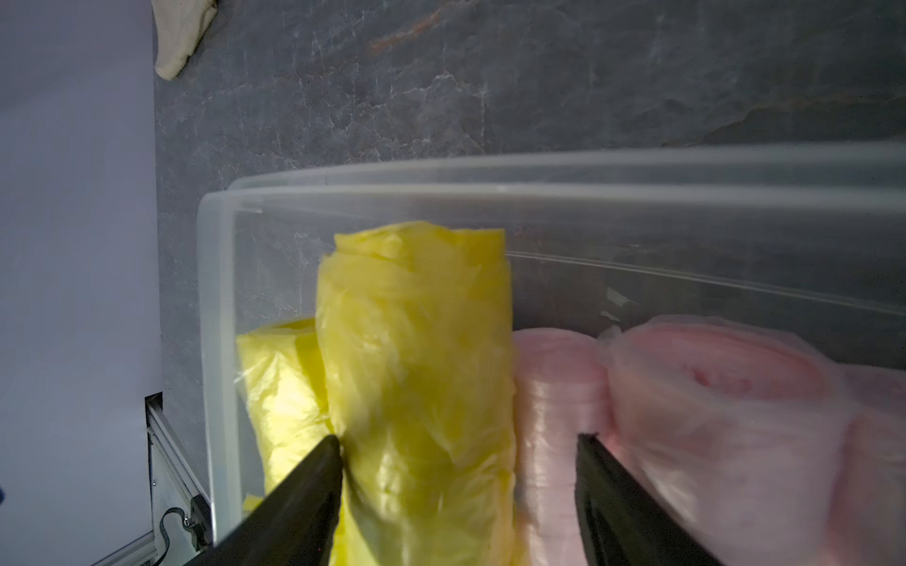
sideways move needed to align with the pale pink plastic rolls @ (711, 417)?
59mm to the right

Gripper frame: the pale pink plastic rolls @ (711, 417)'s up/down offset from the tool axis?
27mm up

